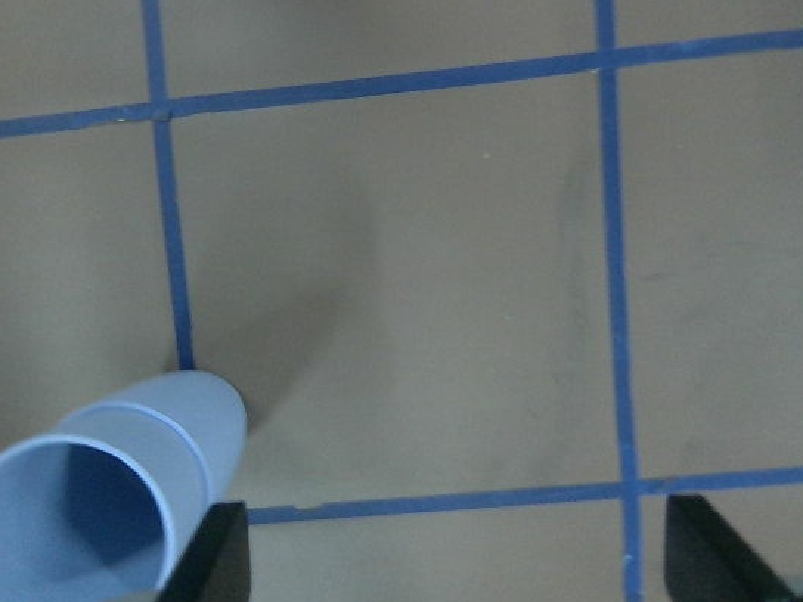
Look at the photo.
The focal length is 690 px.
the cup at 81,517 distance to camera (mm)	320
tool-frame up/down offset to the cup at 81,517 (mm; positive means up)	-75
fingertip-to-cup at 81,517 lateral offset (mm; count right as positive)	-163
